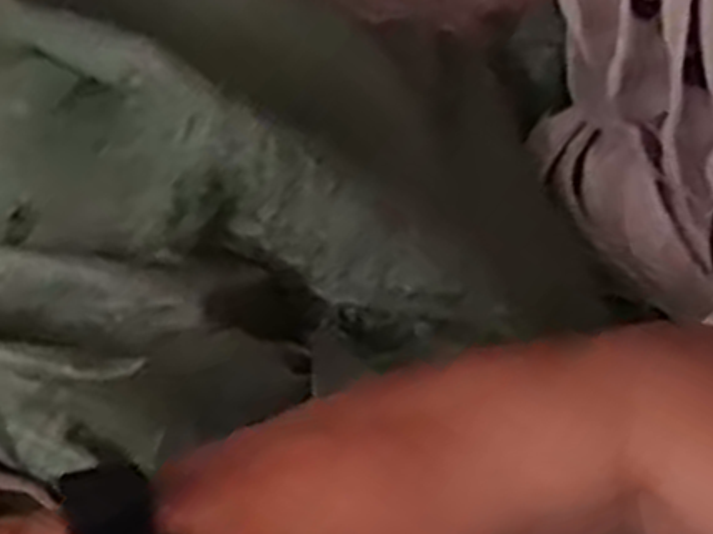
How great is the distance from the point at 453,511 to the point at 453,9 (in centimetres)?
98.3

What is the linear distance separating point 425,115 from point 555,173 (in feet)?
0.351

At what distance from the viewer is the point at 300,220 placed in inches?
31.71

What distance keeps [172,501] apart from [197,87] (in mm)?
462

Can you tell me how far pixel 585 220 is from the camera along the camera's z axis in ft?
3.331

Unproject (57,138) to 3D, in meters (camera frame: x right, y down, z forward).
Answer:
(-0.203, -0.088, 0.947)

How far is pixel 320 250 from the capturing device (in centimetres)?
80.8

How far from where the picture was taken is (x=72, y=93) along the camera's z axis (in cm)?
93.6

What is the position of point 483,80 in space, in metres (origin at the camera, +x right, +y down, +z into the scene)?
(0.097, -0.142, 1.008)

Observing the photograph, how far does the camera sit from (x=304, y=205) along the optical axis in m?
0.803

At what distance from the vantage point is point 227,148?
2.630 ft

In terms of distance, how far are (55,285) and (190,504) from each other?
17.52 inches

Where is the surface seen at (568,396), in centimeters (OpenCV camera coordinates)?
(6.0, 3.7, 37.3)

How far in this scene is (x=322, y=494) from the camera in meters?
0.371

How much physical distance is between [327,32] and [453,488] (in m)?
0.653

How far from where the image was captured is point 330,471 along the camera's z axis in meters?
0.372

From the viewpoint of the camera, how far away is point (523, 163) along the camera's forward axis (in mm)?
978
